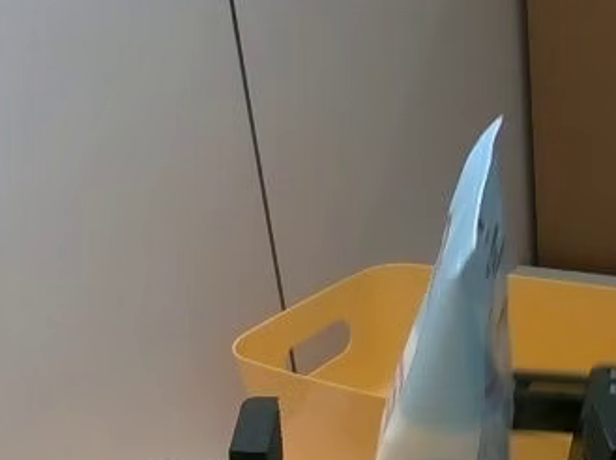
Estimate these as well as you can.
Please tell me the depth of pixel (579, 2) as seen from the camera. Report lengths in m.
Approx. 0.813 m.
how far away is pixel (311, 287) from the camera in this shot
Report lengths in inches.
Approx. 25.2 in.
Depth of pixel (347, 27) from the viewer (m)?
Approx. 0.646 m.
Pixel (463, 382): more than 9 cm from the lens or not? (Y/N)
Y.
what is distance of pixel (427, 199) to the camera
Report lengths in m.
Approx. 0.768 m.
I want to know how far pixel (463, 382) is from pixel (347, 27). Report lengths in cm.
Approx. 50.0 cm.
